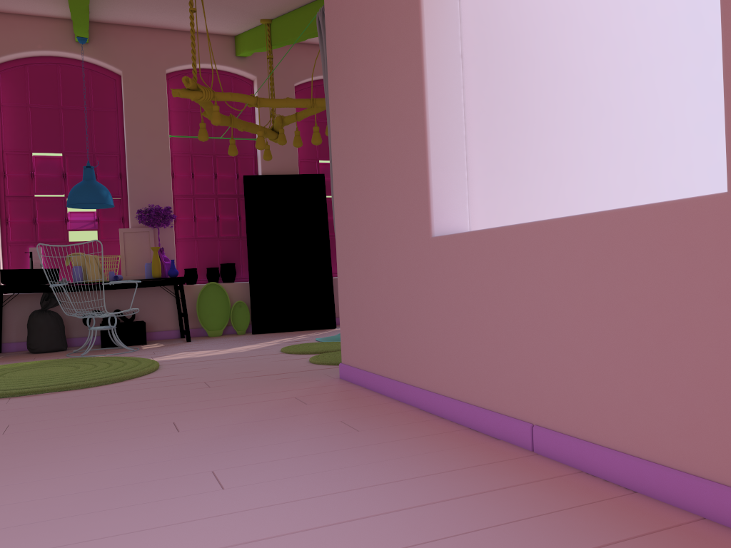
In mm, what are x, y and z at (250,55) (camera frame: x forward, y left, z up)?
(8535, 1554, 3048)

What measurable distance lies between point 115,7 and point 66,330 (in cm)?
388

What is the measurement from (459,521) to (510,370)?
924 mm

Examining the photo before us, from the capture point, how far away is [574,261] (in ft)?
7.54

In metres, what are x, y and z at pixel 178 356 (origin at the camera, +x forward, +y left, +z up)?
(6.44, 1.91, -0.76)

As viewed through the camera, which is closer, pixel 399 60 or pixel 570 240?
pixel 570 240

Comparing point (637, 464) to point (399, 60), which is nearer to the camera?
point (637, 464)

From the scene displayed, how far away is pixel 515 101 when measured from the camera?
3569 mm

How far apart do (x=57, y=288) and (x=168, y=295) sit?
1465mm

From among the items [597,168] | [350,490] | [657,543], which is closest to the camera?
[657,543]

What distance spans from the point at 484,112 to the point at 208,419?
2.26m

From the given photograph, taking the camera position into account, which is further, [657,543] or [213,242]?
[213,242]

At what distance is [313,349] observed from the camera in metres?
6.16

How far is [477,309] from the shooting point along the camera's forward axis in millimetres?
2899

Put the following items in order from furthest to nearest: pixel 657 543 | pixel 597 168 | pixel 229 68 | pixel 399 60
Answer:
pixel 229 68, pixel 597 168, pixel 399 60, pixel 657 543

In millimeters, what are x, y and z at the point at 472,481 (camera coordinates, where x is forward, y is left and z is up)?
(2233, -379, -708)

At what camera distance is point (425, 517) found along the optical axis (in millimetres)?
1937

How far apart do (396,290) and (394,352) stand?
0.37 m

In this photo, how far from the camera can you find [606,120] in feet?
12.6

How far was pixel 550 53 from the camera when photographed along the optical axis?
367 cm

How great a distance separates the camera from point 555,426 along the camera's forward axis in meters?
2.44

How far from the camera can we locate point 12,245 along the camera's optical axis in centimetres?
791

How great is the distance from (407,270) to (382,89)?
3.58ft
